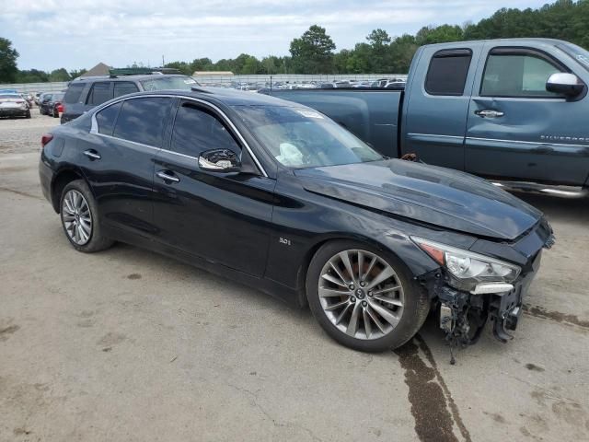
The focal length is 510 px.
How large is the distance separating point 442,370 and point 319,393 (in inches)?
30.5

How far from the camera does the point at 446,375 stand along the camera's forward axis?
3000 mm

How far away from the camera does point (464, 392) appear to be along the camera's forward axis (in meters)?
2.83

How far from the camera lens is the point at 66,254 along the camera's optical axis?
16.5 feet

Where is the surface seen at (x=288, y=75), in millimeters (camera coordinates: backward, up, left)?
(-58438, 16474, 680)

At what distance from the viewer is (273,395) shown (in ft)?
9.19

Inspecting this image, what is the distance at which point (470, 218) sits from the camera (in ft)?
10.1

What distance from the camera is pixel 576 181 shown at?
5.80 m

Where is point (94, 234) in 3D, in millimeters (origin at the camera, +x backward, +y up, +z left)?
(-4848, -126, 1887)

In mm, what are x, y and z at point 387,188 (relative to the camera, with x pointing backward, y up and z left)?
(-3375, 214, -613)

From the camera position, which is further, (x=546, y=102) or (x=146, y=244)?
(x=546, y=102)

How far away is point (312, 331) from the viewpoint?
3520mm

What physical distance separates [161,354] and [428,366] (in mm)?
1633

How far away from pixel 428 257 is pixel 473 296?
1.08 ft

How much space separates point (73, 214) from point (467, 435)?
13.3 ft

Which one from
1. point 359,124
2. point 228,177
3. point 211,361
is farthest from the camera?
point 359,124

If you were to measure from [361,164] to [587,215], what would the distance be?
413cm

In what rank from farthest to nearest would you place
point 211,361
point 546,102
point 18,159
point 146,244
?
point 18,159, point 546,102, point 146,244, point 211,361

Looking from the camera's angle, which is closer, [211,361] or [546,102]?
[211,361]

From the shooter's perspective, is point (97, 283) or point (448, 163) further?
point (448, 163)

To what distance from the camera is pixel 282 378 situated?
2959 mm

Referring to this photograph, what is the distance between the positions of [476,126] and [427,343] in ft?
12.3

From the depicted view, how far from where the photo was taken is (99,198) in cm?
467
